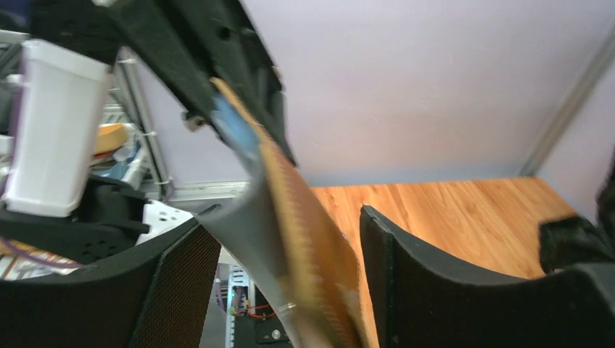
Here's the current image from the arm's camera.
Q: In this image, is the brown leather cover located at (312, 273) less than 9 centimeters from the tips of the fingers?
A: Yes
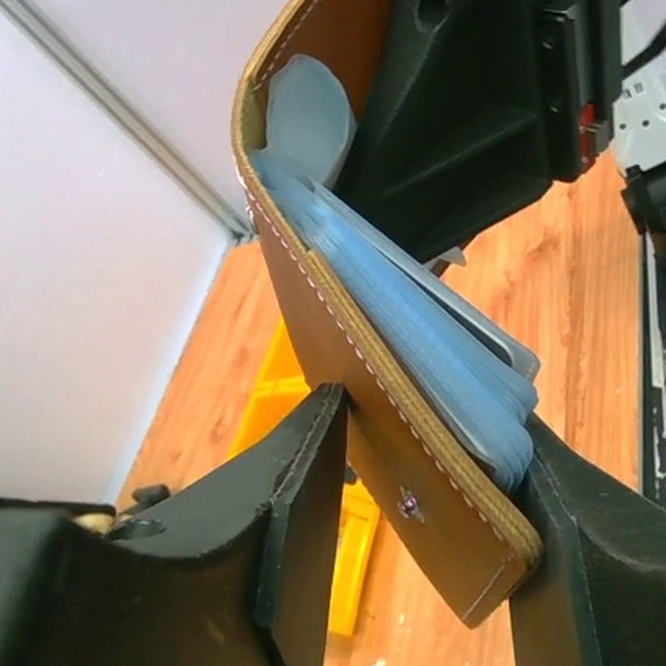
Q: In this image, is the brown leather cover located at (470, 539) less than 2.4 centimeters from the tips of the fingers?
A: No
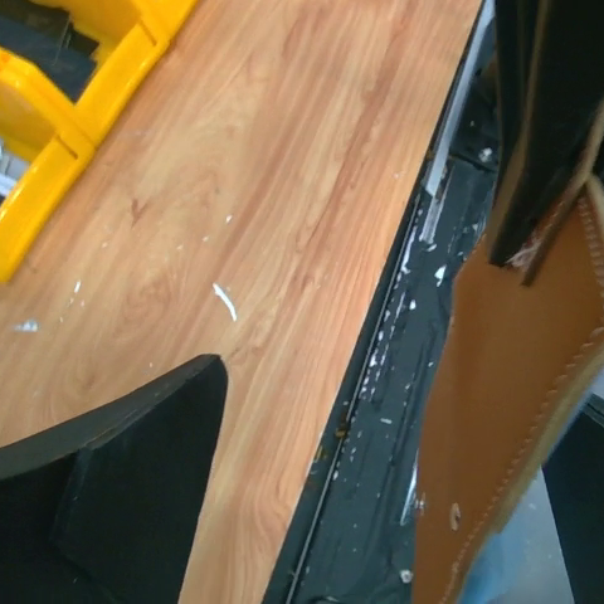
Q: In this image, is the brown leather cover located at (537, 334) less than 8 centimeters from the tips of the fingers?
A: Yes
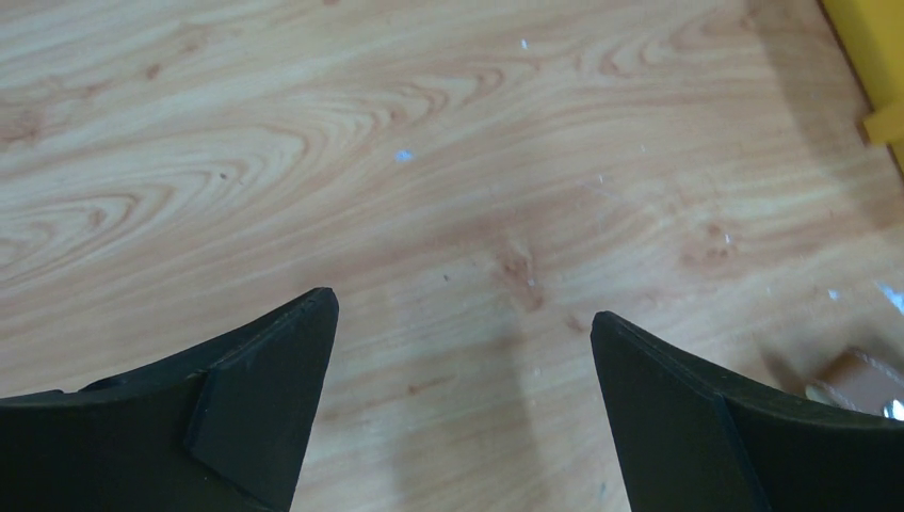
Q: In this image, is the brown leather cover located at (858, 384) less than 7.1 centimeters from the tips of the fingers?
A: No
